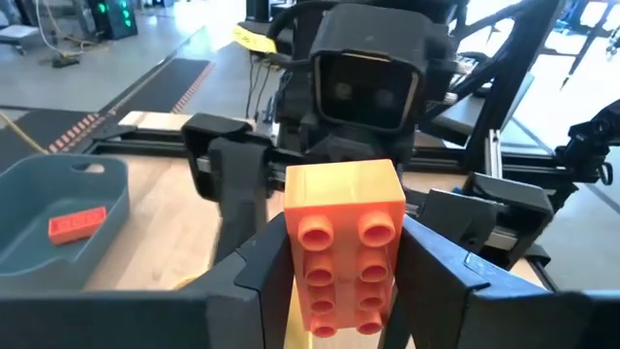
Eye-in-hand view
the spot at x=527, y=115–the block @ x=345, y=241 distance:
3.69 metres
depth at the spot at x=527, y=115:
3.06 metres
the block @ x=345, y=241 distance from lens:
0.09 metres
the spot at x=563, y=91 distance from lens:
3.67 metres
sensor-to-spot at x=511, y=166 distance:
0.66 metres
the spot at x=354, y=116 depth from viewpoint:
0.15 metres
